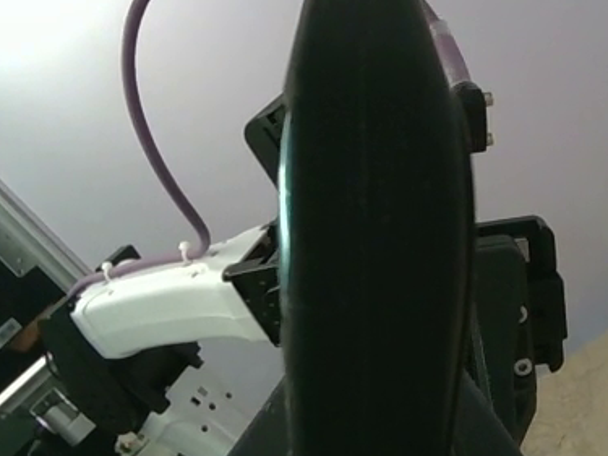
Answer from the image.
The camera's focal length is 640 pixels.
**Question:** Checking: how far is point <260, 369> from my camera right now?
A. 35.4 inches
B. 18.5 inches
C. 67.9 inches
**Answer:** A

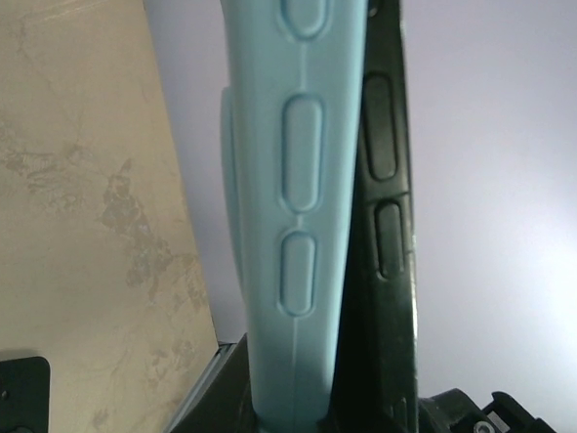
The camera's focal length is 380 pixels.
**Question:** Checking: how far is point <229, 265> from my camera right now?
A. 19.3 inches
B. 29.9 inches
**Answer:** B

